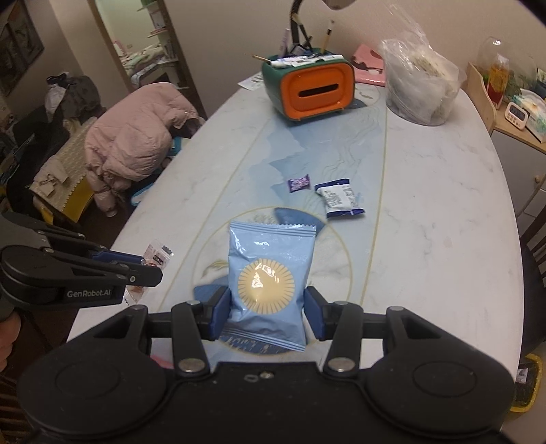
How long is the pale blue packet, measured along its longest visible side?
1: 3.8 centimetres
2: 13.2 centimetres
3: 2.0 centimetres
4: 7.1 centimetres
Answer:
4
Looking at the picture, what's the actual width of the pale blue packet?
1: 6.4 centimetres
2: 4.4 centimetres
3: 3.0 centimetres
Answer:
2
Estimate how far from the lens the pale blue packet is.
1: 32.7 centimetres
2: 71.9 centimetres
3: 14.9 centimetres
4: 158.1 centimetres
Answer:
3
Camera-to-small purple candy range?
1: 80.3 centimetres
2: 46.0 centimetres
Answer:
2
